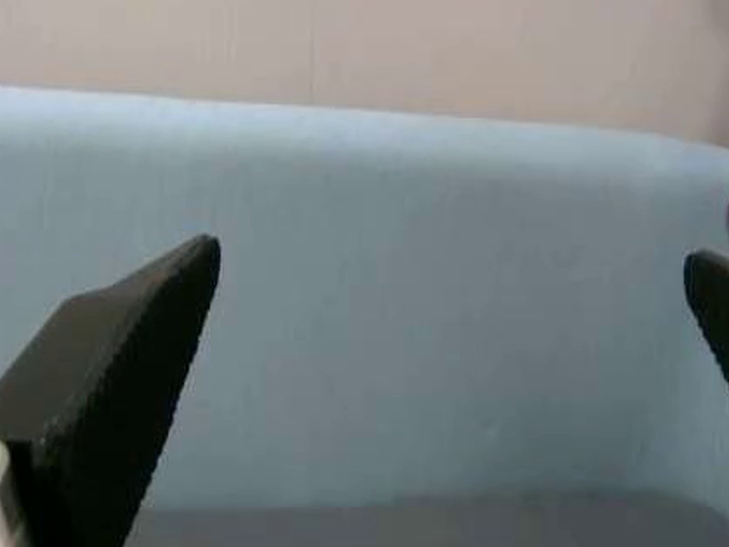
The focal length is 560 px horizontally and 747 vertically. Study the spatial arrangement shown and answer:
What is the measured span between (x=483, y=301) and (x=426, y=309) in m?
0.04

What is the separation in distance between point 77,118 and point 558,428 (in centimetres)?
35.3

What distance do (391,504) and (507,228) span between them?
172mm

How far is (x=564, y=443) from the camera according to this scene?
41.0 centimetres

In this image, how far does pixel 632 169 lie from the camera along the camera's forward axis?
0.37 meters

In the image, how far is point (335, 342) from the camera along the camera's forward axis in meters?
0.37

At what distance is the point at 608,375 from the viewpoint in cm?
39.5

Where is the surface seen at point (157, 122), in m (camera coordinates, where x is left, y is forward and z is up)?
(0.124, 0.346, 0.068)

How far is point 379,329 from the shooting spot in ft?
1.23

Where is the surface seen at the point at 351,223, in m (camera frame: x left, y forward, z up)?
(0.008, 0.359, 0.024)

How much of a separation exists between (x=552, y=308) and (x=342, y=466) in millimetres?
167

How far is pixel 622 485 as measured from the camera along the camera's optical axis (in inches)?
16.82

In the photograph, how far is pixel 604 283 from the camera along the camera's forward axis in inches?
14.92

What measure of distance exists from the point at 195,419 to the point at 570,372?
0.848 feet

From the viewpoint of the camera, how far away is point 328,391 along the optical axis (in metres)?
0.38

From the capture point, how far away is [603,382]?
396 mm

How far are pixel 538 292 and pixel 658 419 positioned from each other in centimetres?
12.7

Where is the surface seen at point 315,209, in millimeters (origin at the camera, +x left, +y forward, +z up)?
(30, 355, 30)
